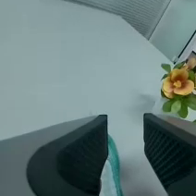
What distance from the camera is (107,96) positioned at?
0.324 m

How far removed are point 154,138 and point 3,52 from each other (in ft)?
1.134

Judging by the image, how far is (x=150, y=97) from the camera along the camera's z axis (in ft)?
1.222

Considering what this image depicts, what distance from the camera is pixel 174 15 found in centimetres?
155.4

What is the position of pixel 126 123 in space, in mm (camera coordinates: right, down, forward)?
(56, 53, 291)

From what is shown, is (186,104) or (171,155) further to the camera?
(186,104)

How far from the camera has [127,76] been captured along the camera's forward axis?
40.7cm

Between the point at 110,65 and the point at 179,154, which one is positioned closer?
the point at 179,154

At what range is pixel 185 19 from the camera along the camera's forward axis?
1.545 meters

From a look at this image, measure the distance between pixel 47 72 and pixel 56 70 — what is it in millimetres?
21

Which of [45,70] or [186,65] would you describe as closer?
[186,65]

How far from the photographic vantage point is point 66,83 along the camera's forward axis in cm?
30.8

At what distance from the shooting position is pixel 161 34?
1.760 m

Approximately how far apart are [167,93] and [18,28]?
0.438 metres

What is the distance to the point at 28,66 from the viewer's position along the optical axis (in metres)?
0.296

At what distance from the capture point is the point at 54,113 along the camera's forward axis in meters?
0.255

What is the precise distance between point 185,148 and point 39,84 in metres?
0.271

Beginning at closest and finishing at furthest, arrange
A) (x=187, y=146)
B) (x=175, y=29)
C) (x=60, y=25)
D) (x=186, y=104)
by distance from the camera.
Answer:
1. (x=187, y=146)
2. (x=186, y=104)
3. (x=60, y=25)
4. (x=175, y=29)

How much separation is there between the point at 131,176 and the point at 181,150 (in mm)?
177

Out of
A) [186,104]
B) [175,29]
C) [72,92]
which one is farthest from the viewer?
[175,29]

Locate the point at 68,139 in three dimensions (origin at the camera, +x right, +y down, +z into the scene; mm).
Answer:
(-17, 23, 83)

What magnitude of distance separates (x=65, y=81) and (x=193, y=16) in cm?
214.8

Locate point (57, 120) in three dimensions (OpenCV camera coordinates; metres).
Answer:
(-0.068, 0.040, 0.249)
